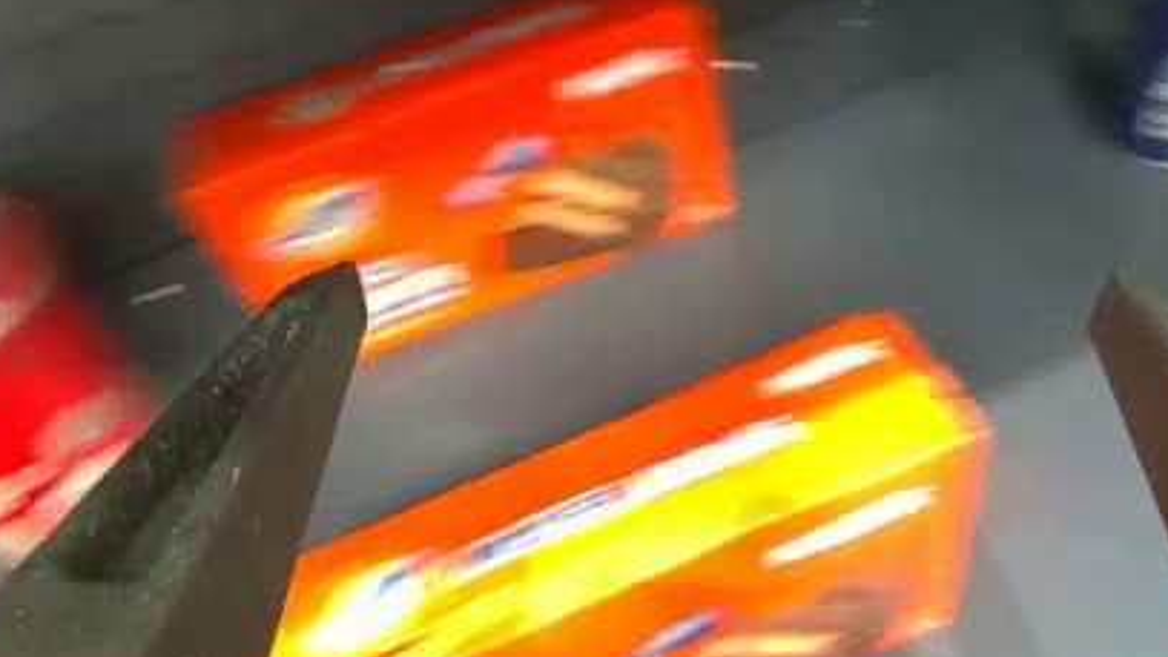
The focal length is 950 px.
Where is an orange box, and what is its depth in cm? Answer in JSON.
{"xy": [497, 153], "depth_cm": 32.8}
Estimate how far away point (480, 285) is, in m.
0.369
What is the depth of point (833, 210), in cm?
38.2
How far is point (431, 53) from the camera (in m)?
0.319
